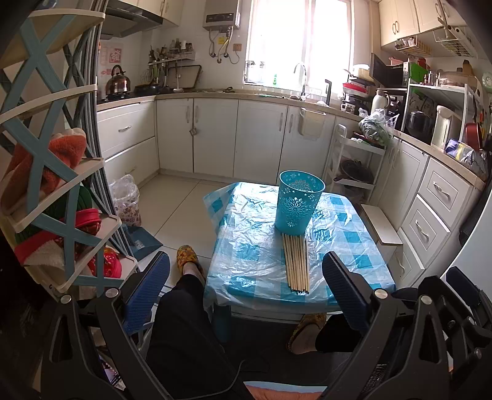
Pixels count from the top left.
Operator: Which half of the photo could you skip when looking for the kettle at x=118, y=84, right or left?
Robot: right
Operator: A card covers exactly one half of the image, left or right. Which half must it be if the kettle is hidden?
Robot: left
